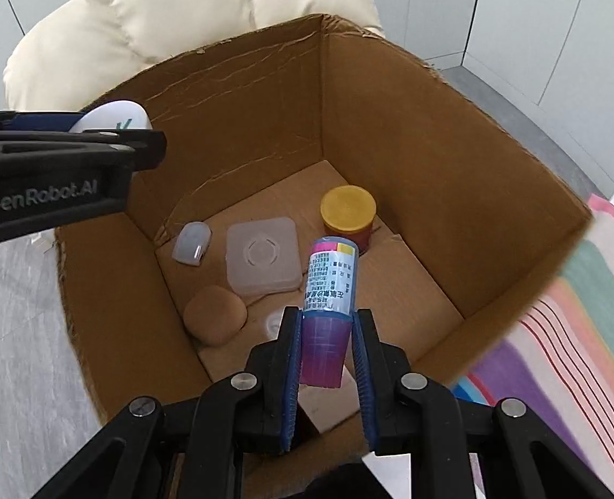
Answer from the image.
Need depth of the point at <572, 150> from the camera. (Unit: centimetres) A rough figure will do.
91 cm
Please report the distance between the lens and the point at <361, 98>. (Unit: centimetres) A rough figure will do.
30 cm
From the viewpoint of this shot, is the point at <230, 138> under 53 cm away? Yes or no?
yes
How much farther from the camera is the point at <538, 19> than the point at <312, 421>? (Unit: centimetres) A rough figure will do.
49 cm
